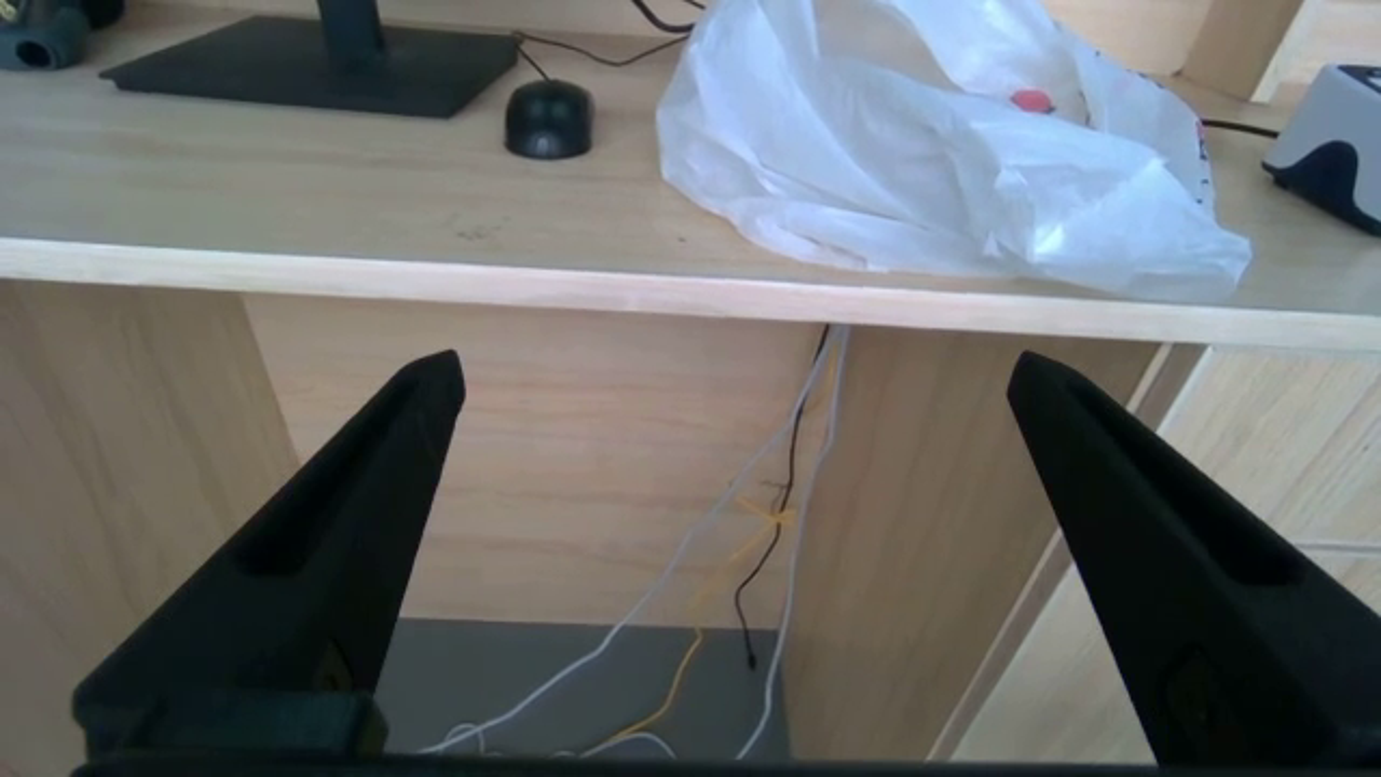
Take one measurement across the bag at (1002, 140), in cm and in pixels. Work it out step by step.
True size ≈ 27.9 cm
Edge pixels: (659, 107), (1206, 160)
Apparent size = sqrt((1206 - 659)^2 + (160 - 107)^2) = 550 px
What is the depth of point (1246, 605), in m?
0.074
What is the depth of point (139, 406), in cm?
66.6
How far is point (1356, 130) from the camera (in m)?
0.396
